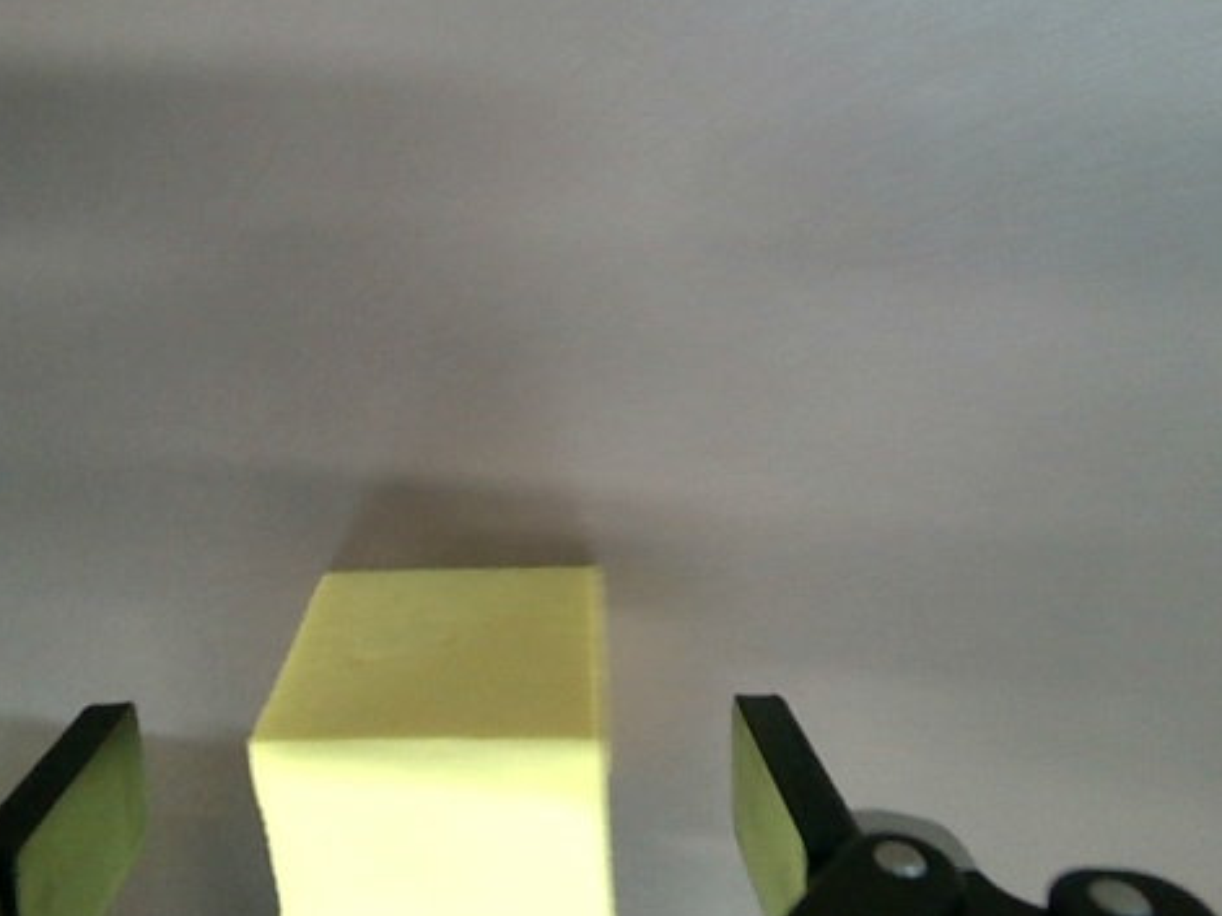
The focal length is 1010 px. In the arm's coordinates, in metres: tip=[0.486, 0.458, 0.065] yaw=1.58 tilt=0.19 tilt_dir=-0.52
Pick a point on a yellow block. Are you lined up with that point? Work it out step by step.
Yellow block: at (450, 761)
Where the gripper would land: (438, 717)
Gap right in the image: about 0.003 m
Gap up in the image: about -0.003 m
Image right, in the arm's axes = (cos(yaw), sin(yaw)) = (cos(1.58), sin(1.58)) = (-0.009, 1.000)
Image up, in the arm's axes = (-sin(yaw), cos(yaw)) = (-1.000, -0.009)
Move = gap right * image right + gap up * image up = 0.003 * (-0.009, 1.000) + (-0.003) * (-1.000, -0.009) = (0.003, 0.003) m
Goal = tip + move = (0.486, 0.458) + (0.003, 0.003) = (0.489, 0.461) m
Length of the move = sqrt(0.003^2 + 0.003^2) = 0.004 m
Lined up (within 0.02 m)? 0.004 < 0.02, so yes
